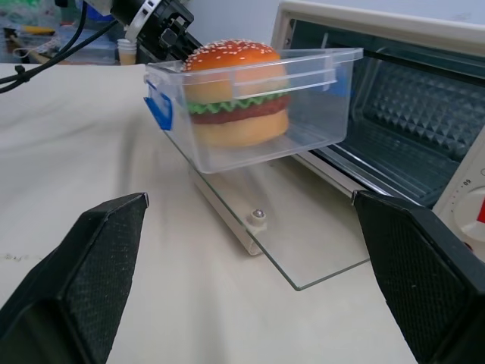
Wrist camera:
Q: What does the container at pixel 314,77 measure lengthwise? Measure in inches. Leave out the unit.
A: 6.2
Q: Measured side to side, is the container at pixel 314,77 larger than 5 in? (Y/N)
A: N
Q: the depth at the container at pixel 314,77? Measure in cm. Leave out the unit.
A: 21.1
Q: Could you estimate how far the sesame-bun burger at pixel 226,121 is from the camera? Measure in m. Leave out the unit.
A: 0.206
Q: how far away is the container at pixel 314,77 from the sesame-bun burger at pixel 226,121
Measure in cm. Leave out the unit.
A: 7.0
